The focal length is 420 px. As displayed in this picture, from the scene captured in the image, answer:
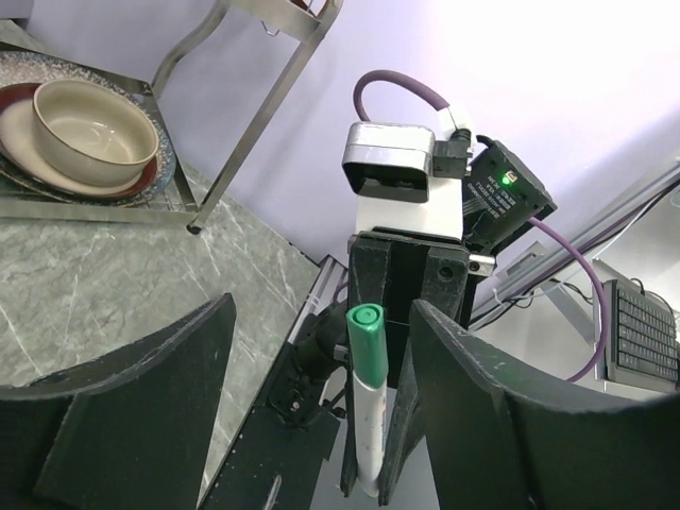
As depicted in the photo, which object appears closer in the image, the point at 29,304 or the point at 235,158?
the point at 29,304

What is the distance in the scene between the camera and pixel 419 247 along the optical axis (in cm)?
21.6

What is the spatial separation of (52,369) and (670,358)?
37.11 inches

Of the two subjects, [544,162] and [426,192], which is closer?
[426,192]

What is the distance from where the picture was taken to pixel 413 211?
0.741ft

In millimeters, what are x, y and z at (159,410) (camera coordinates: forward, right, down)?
(88, -38, 33)

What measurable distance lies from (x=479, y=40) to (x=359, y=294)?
1.915 feet

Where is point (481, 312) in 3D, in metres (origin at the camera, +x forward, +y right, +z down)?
(0.810, 0.280, 0.108)

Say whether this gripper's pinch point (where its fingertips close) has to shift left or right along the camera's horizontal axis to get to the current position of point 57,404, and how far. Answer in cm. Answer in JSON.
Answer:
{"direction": "left", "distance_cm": 3.3}

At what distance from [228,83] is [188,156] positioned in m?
0.175

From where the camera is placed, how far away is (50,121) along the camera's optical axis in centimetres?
52.6

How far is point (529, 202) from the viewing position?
0.861ft

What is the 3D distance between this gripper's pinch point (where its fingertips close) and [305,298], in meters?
0.595

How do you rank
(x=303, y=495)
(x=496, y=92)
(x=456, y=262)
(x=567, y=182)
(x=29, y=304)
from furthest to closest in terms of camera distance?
(x=567, y=182)
(x=496, y=92)
(x=303, y=495)
(x=29, y=304)
(x=456, y=262)

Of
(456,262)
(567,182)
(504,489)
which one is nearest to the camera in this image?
(504,489)

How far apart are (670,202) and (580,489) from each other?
0.882 meters

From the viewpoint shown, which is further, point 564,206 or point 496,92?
point 564,206

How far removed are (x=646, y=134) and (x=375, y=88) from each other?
0.439m

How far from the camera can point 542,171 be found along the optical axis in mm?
714

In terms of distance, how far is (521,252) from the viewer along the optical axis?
31.39 inches

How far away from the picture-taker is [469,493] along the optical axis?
0.081 m

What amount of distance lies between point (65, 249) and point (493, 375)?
564mm

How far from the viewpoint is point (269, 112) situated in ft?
1.785

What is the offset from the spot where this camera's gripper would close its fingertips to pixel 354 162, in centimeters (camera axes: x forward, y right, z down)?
(4.5, 1.3, -6.2)

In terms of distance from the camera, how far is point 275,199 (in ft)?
2.738

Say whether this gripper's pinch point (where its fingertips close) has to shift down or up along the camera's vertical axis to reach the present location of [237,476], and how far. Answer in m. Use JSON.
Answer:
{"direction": "down", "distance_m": 0.226}

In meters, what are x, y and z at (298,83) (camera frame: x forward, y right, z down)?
(0.716, -0.070, -0.301)
